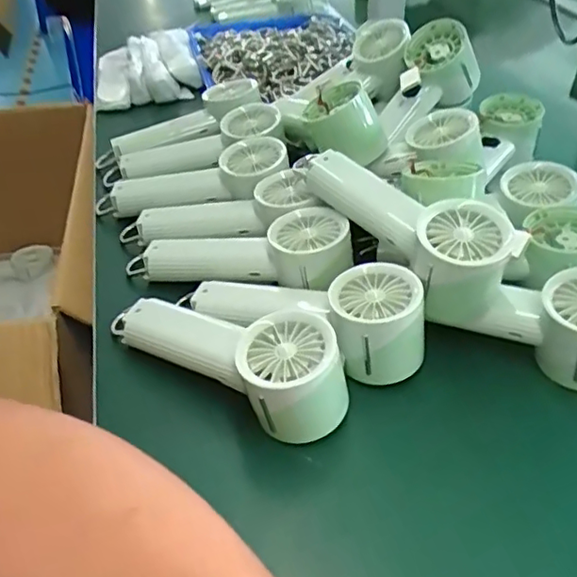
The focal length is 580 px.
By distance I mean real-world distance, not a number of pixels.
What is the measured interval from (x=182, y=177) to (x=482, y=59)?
6.490ft

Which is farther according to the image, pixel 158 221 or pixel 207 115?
pixel 207 115

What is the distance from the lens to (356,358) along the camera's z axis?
0.39m

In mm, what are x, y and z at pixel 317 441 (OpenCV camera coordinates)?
(19, 99, 375)

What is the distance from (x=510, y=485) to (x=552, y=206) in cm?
21.8

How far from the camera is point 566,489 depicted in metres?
0.38

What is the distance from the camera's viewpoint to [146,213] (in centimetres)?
52.8

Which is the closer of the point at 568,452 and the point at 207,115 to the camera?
the point at 568,452

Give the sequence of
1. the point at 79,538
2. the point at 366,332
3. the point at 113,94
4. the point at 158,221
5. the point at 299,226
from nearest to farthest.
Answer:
the point at 79,538, the point at 366,332, the point at 299,226, the point at 158,221, the point at 113,94

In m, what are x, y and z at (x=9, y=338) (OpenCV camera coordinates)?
(-0.231, 0.042, 0.483)

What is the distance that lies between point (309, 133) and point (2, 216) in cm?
70.9

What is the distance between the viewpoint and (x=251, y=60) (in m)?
0.72

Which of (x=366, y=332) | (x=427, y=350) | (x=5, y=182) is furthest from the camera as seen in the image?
(x=5, y=182)

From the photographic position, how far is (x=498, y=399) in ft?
1.33

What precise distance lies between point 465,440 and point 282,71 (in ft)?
1.72

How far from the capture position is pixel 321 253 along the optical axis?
42.7 centimetres

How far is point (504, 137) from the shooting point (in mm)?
587

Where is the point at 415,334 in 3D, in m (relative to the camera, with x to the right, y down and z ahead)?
(0.084, 0.030, 0.383)

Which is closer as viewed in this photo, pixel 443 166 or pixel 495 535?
pixel 495 535

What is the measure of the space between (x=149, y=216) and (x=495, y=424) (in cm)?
33.9

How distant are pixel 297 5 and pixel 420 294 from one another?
2.517ft

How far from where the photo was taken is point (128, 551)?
0.24 meters

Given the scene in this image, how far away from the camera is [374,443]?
0.39m
